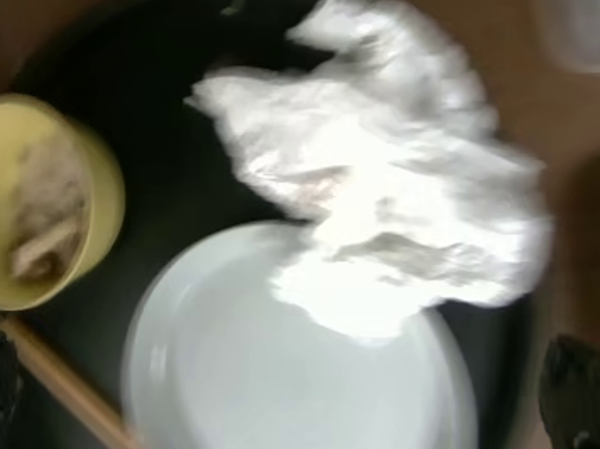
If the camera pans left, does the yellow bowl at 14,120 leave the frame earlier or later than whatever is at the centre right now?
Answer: later
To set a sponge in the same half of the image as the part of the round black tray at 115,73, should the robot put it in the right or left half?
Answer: left
